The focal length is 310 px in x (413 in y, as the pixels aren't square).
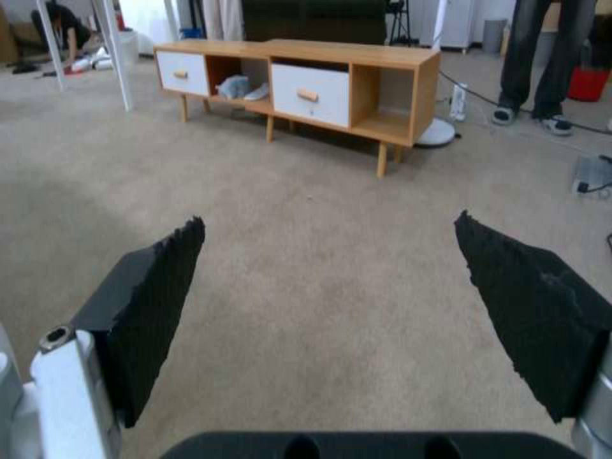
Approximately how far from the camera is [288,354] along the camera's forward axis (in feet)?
2.630

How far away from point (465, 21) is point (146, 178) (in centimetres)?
369.3

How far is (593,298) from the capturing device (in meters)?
0.080

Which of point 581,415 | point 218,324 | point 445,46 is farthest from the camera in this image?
point 445,46

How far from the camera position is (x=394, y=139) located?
1.352 metres

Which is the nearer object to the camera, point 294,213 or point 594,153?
point 294,213

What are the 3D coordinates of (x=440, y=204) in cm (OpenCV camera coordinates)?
(55.8, -7.5, 128.3)

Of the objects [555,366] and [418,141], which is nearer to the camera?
[555,366]

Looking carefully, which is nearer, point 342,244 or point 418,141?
point 342,244

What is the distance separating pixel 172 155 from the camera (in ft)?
5.867

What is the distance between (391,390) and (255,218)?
2.463 feet

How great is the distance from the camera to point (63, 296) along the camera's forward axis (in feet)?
3.254

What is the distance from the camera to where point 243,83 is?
190.8cm

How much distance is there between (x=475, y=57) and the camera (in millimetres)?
3416

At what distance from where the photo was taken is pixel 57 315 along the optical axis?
3.059ft

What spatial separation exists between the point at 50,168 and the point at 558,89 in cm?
287.6

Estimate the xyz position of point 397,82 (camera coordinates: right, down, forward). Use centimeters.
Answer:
(44.9, -54.0, 152.5)

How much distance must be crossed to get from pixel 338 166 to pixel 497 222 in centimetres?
72.6

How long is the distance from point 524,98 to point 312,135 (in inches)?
50.91

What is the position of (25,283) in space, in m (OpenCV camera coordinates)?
(-0.945, 0.138, 1.046)

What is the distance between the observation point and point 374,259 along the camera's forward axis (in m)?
1.053

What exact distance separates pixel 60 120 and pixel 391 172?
2.504 meters

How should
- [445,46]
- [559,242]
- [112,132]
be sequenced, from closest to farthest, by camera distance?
[559,242] → [112,132] → [445,46]
